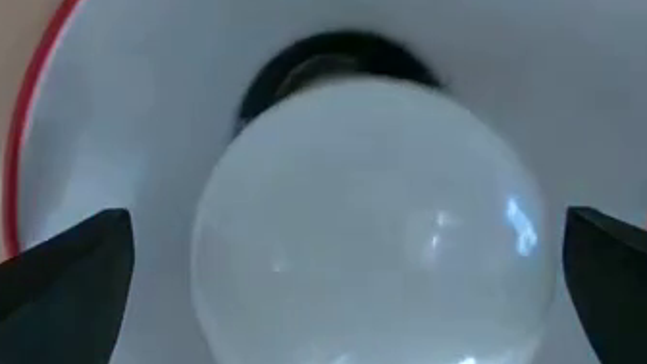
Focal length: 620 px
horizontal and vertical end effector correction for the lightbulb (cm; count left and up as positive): [-0.3, +0.0]
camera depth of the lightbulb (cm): 10.3
